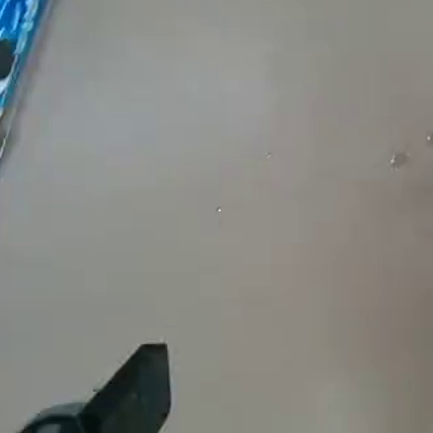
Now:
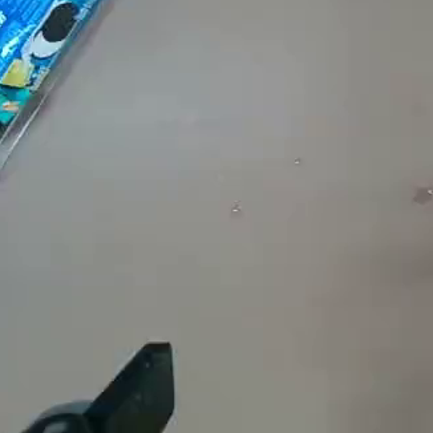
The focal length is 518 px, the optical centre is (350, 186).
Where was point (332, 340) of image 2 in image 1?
[340, 316]
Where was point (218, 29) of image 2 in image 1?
[161, 33]
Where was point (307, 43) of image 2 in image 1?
[253, 29]
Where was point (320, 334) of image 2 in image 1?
[327, 312]
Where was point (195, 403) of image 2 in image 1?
[222, 399]
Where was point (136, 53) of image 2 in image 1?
[85, 75]
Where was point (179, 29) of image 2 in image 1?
[122, 41]
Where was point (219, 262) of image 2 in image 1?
[215, 263]
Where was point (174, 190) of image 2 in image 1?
[155, 203]
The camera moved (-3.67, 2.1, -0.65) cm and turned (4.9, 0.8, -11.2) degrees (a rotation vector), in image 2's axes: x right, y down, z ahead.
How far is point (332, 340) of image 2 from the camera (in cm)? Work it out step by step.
Match in image 1: (340, 316)
Lens distortion: small
With the camera's turn undone = (340, 316) rotated by (-4.9, -0.8, 11.2) degrees = (302, 359)
Shift in x = 302 - 332 = -30 px
Pixels from centre = 302 - 350 = -48 px
Depth = (focal length * move right - pixels from centre * move ahead) / shift = (518 * (-3.67) - (-48) * (-0.65)) / (-30) = (-1901.06 - 31.2) / (-30) = -1932.26 / (-30) = 64.4 cm
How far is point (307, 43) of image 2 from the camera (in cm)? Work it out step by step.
Match in image 1: (253, 29)
Lens distortion: small
With the camera's turn undone = (253, 29) rotated by (-4.9, -0.8, 11.2) degrees = (275, 60)
Shift in x = 275 - 307 = -32 px
Pixels from centre = 275 - 350 = -75 px
Depth = (focal length * move right - pixels from centre * move ahead) / shift = (518 * (-3.67) - (-75) * (-0.65)) / (-32) = (-1901.06 - 48.75) / (-32) = -1949.81 / (-32) = 60.9 cm
